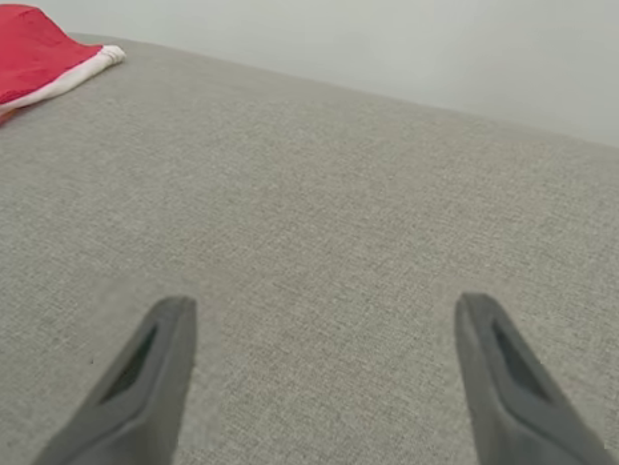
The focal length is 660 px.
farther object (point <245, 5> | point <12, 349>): point <245, 5>
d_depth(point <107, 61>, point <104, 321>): 22.0 cm
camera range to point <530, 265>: 25.2 cm
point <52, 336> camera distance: 24.6 cm
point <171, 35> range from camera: 73.1 cm
